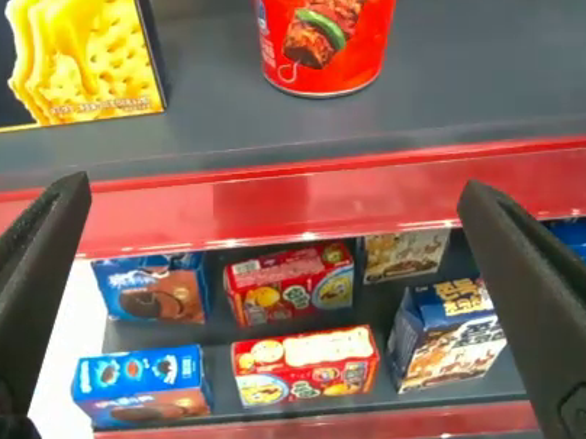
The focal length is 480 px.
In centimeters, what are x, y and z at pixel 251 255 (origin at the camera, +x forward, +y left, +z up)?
(53.9, 4.8, -4.1)

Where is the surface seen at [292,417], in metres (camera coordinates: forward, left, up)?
(0.513, 0.002, -0.215)

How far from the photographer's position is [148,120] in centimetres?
24.5

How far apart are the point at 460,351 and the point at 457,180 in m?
0.30

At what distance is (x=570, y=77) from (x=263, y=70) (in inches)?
6.32

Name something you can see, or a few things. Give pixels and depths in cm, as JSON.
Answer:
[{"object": "red can", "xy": [324, 19], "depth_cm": 21.8}]

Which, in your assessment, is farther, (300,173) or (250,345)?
(250,345)

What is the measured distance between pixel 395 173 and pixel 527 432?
45.9 cm

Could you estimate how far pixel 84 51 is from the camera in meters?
0.22

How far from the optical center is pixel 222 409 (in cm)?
50.9

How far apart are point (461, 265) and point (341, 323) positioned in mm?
172

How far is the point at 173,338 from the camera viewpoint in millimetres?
565

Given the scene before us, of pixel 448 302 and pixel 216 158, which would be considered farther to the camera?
pixel 448 302

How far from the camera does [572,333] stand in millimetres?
88

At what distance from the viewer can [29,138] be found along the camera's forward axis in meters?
0.24

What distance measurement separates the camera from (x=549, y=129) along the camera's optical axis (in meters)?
0.24

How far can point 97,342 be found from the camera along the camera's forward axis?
0.57 metres
